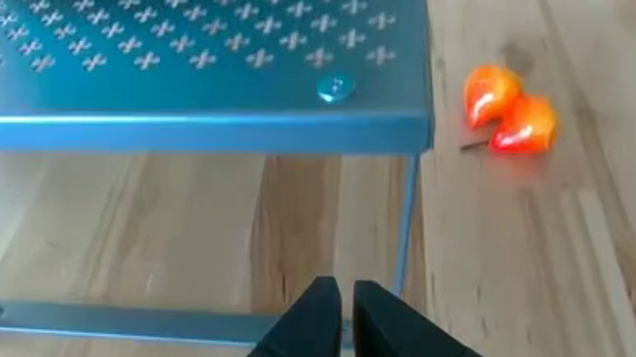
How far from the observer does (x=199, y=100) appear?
0.433 ft

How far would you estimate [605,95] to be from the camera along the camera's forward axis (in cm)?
32.6

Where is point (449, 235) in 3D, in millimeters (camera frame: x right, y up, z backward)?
(65, -29, -265)

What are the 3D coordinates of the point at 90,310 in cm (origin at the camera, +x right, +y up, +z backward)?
(-11.1, -6.4, -24.8)

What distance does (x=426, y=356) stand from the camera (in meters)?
0.071

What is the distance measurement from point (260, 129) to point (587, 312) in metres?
0.183

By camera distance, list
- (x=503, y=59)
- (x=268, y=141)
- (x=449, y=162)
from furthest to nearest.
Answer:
(x=503, y=59)
(x=449, y=162)
(x=268, y=141)

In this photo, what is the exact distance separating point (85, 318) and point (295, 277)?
104mm

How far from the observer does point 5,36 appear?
0.161 meters

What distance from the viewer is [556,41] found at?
36.4 centimetres

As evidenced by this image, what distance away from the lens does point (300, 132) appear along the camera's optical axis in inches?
5.01

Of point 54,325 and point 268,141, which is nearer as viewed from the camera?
point 268,141

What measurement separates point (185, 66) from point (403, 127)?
6.1cm

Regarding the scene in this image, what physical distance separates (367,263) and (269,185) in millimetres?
75

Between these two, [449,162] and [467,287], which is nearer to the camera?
[467,287]

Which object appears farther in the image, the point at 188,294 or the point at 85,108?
the point at 188,294

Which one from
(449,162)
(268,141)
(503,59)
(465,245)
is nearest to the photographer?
(268,141)

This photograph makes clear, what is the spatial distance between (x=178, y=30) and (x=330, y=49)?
46mm

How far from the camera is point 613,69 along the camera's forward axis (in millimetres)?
340

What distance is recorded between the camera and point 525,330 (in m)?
0.229

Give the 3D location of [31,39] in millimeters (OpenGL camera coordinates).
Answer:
(-86, 42, -158)

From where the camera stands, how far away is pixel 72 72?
0.475 ft

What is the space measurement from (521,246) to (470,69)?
0.139m
